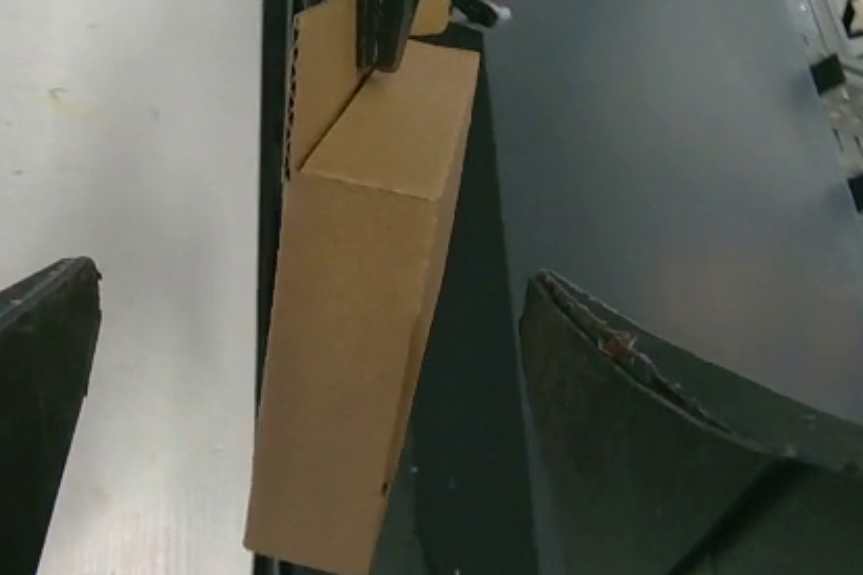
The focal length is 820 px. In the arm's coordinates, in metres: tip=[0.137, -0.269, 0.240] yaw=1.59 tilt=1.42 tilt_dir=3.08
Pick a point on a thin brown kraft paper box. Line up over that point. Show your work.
Thin brown kraft paper box: at (372, 201)
Spot straight below the gripper: (305, 284)
Offset right in the picture ≈ 0.002 m
Offset up in the picture ≈ 0.007 m
Picture right, in the arm's axes = (cos(yaw), sin(yaw)) = (cos(1.59), sin(1.59)) = (-0.019, 1.000)
Picture up, in the arm's axes = (-sin(yaw), cos(yaw)) = (-1.000, -0.019)
Move = offset right × picture right + offset up × picture up = 0.002 × (-0.019, 1.000) + 0.007 × (-1.000, -0.019) = (-0.007, 0.002) m
Target = tip + move = (0.137, -0.269) + (-0.007, 0.002) = (0.130, -0.267) m
Length of the move = √((-0.007)² + 0.002²) = 0.007 m
Lined up before the move (within 0.02 m)? 0.007 < 0.02, so yes
